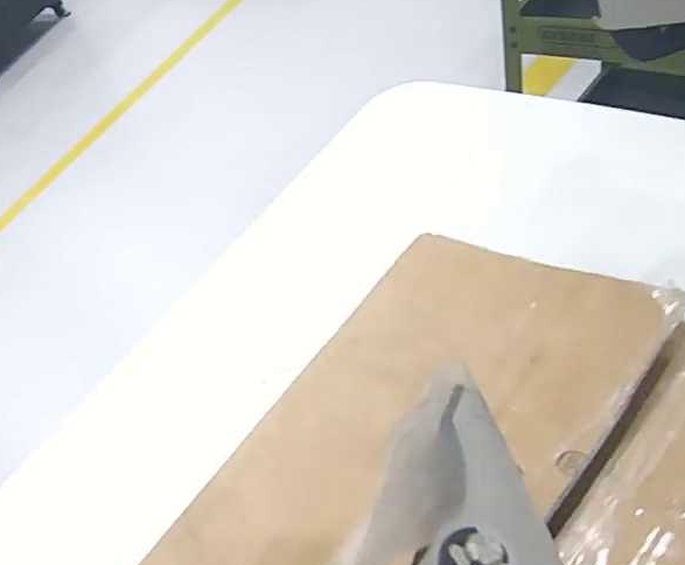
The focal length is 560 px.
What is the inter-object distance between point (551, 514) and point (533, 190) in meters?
0.374

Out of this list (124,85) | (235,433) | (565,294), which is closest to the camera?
(565,294)

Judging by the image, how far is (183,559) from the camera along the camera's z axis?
0.226 m

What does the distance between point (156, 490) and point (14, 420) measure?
3.797 feet

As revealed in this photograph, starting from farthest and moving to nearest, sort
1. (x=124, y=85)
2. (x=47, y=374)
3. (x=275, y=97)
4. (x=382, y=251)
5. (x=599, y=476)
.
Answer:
(x=124, y=85), (x=275, y=97), (x=47, y=374), (x=382, y=251), (x=599, y=476)

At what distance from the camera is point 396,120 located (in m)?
0.660

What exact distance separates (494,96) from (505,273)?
40.3 cm

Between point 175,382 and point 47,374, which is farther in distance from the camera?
point 47,374

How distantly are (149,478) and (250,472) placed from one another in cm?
23.6

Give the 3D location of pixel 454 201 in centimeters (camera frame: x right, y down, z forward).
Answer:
(9.5, -7.0, 56.0)

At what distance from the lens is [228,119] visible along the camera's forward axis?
2012 millimetres

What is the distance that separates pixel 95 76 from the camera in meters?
2.655

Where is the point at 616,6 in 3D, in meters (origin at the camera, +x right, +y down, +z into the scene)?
(0.107, -0.109, 0.270)

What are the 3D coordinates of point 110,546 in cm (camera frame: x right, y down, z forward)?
(-18.0, 21.3, 40.2)

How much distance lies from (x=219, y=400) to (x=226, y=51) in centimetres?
218.1

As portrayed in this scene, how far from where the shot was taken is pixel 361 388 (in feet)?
0.872

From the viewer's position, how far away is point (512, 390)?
0.814 ft

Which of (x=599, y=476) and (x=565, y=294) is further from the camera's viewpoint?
(x=565, y=294)

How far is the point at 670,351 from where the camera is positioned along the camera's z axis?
255 mm

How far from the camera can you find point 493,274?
0.945 ft

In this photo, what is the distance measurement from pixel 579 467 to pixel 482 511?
141 millimetres

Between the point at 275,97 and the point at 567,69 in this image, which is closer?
the point at 567,69

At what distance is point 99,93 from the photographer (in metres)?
2.514
